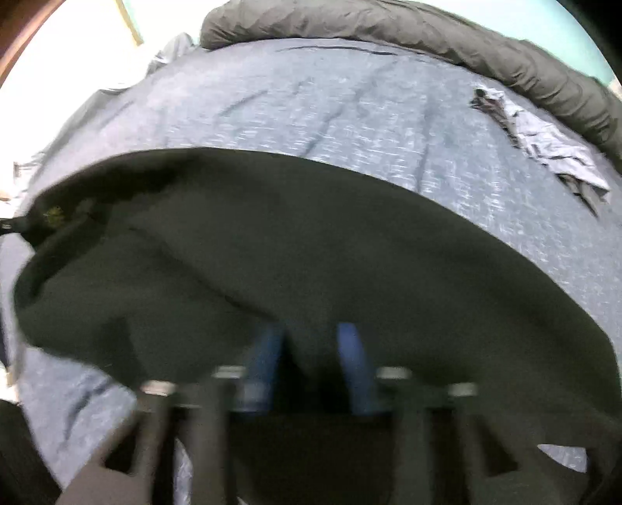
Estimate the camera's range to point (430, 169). Close to 18.4 centimeters.
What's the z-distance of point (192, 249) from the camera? Estimated at 15.8 centimeters.
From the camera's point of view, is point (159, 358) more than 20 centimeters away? no
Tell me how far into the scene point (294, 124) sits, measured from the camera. Roughly 22.3 centimeters from the viewpoint.
